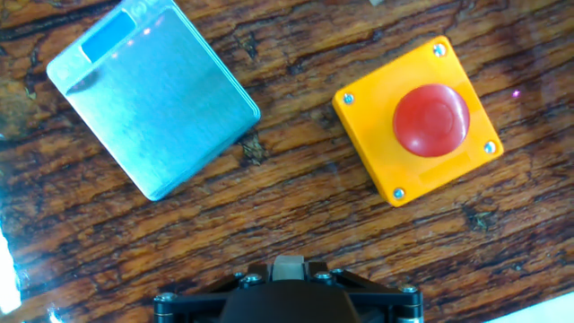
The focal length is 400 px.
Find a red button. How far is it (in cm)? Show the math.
Location: (431, 122)
Edges: (394, 120), (469, 120)
Size in the image = 469 - 394 = 75 px
Real size: about 3.8 cm
Depth = focal length * real size / size in the image = 400 * 3.8 / 75 = 20.3 cm
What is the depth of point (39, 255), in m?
0.309
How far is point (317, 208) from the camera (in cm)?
29.8
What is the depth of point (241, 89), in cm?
28.8
